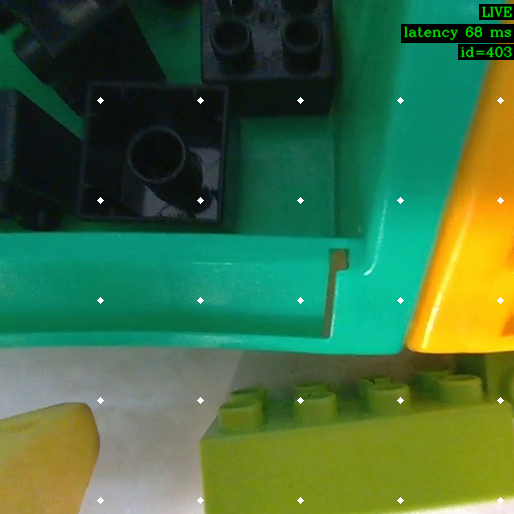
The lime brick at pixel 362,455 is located 0.5 inches from the end effector's fingertips.
